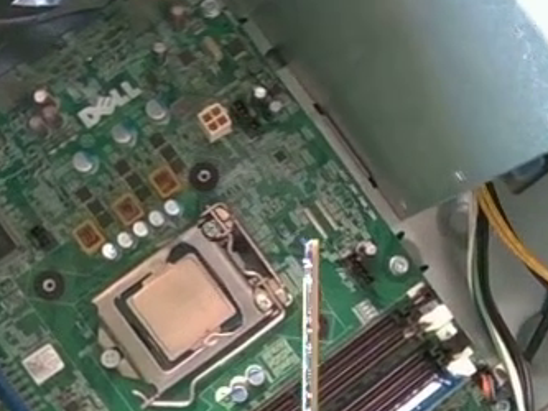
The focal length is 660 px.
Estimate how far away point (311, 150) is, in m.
0.273
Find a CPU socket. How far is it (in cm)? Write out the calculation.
Position in the image: (204, 293)
Edges: (122, 355), (259, 252)
Size in pixels = √((259 - 122)² + (355 - 252)²) = 171 px
Physical size ≈ 6.8 cm
Distance from the camera = focal length × physical size / size in pixels = 660 × 6.8 / 171 = 26.2 cm
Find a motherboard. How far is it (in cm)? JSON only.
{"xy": [22, 326], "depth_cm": 25.7}
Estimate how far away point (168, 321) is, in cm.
25.7
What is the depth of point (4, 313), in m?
0.257
